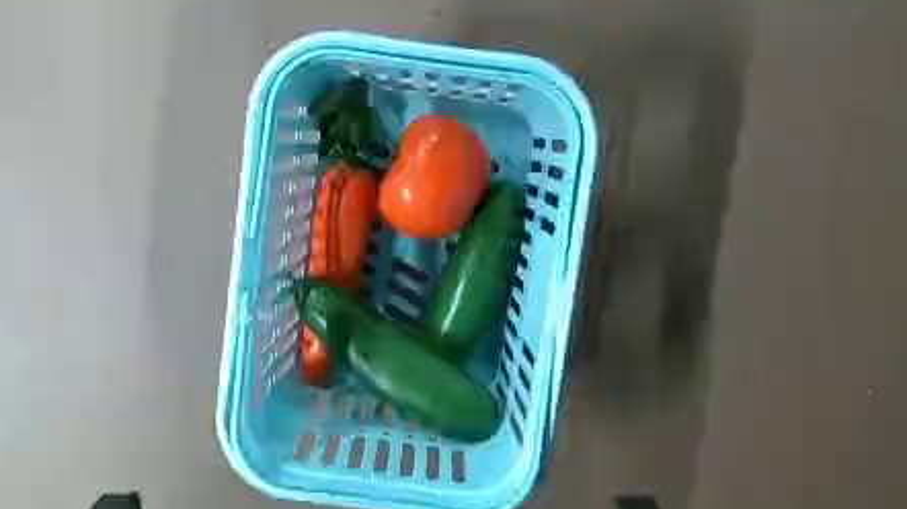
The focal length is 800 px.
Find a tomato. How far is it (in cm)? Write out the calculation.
Position in the image: (438, 177)
Edge pixels: (411, 237), (463, 123)
Size in the image = √((463 − 411)² + (237 − 123)²) = 125 px
True size ≈ 8.5 cm
Depth = focal length × true size / size in the image = 800 × 8.5 / 125 = 54.4 cm
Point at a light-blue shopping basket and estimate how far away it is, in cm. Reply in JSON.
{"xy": [382, 483], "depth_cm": 47.7}
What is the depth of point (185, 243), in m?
0.612
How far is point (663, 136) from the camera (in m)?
0.597
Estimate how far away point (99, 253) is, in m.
0.614
